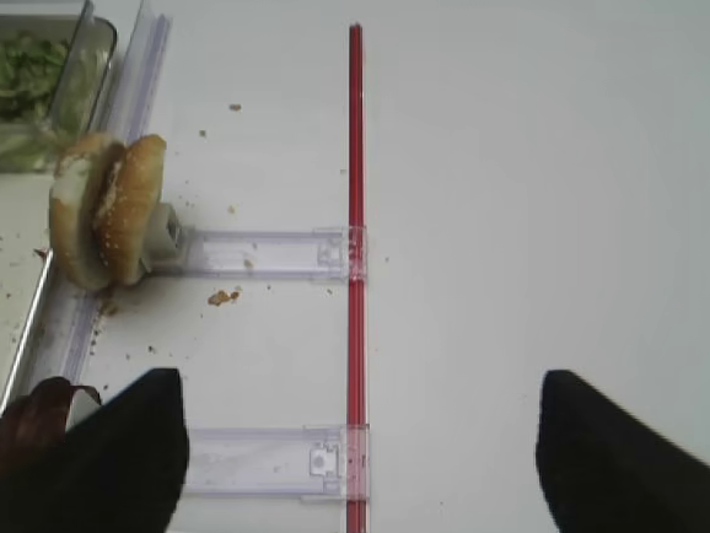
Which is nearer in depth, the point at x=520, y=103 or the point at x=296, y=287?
point at x=296, y=287

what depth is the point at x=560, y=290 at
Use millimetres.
387

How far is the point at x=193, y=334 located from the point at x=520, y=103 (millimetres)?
304

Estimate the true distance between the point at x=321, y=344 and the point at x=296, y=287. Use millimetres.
43

